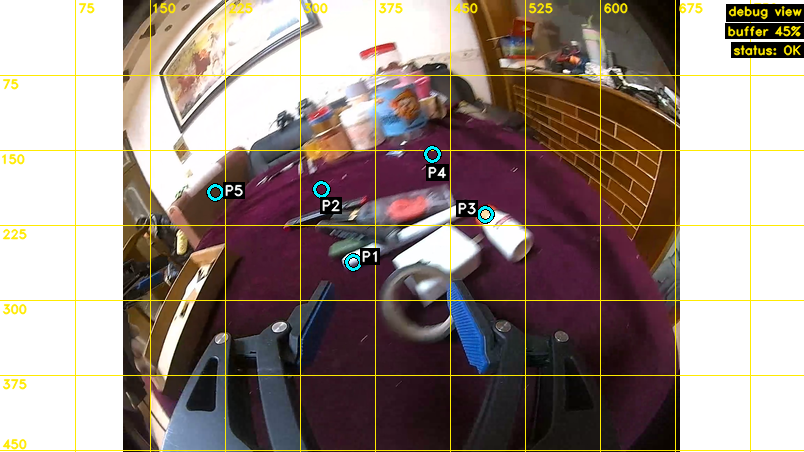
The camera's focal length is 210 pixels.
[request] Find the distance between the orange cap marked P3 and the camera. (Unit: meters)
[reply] 0.195 m
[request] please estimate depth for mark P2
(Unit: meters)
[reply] 0.403 m
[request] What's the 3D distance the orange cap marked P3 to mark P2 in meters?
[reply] 0.315 m
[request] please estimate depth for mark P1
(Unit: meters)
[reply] 0.215 m
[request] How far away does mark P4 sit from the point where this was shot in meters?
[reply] 0.358 m
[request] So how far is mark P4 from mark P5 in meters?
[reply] 1.640 m
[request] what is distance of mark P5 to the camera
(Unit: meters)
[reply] 1.206 m
